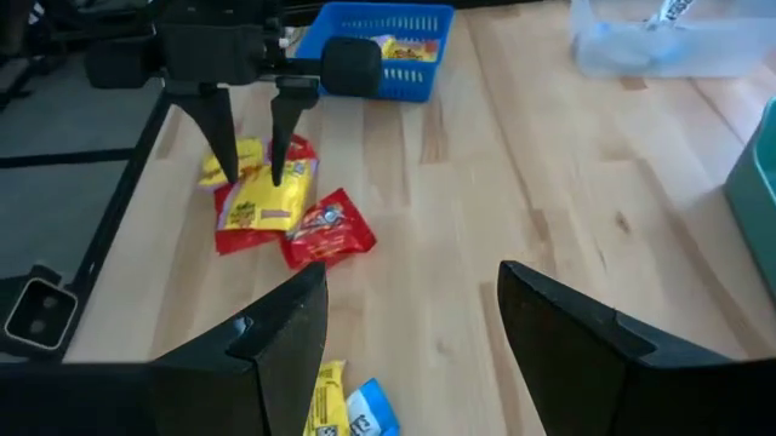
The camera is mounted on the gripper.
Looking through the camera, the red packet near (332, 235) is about 323 mm away.
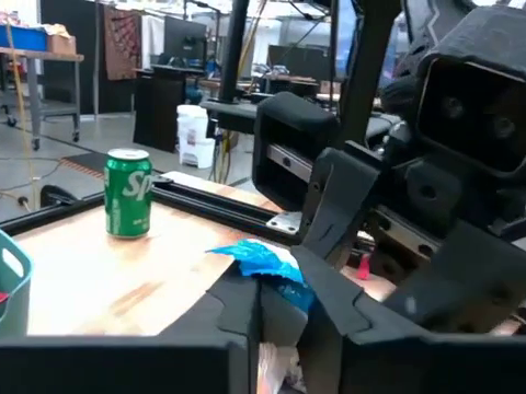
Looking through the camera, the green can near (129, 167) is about 478 mm away.
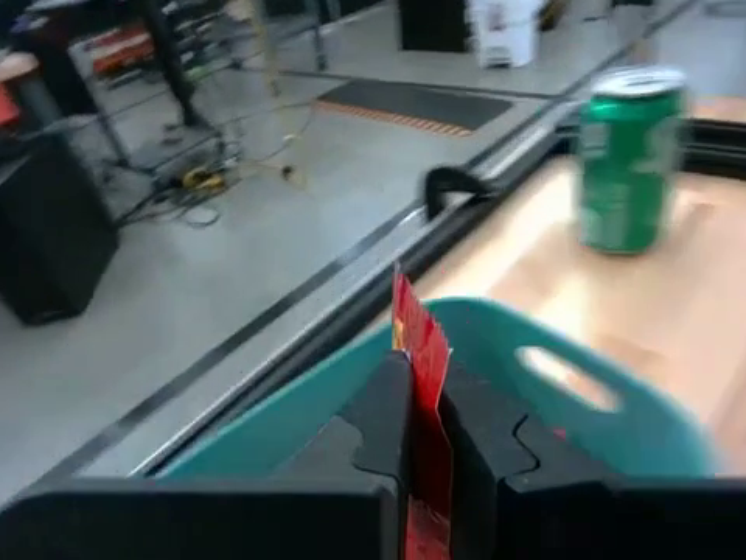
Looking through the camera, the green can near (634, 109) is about 313 mm away.
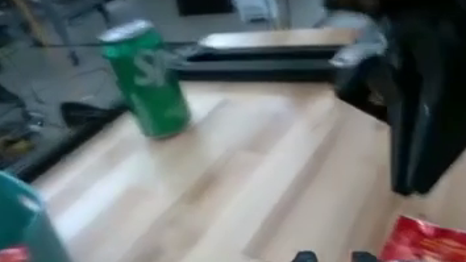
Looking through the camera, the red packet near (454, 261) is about 275 mm away.
